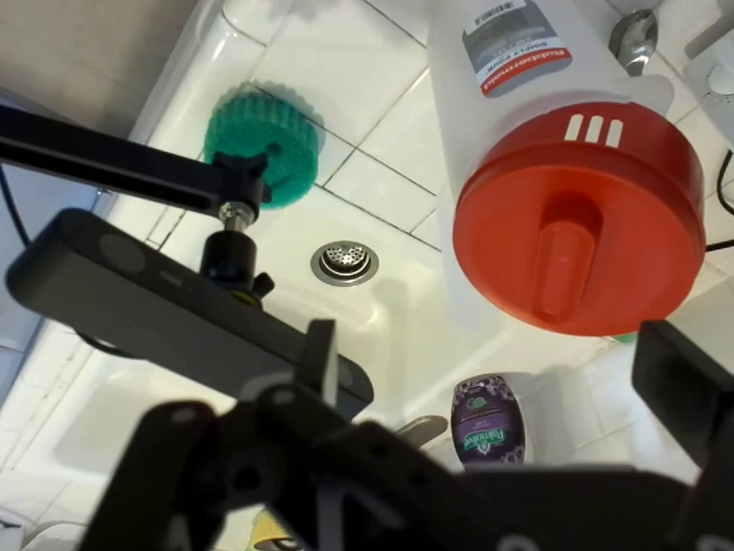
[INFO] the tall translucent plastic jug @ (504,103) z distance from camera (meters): 0.29
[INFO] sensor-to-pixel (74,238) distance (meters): 0.21
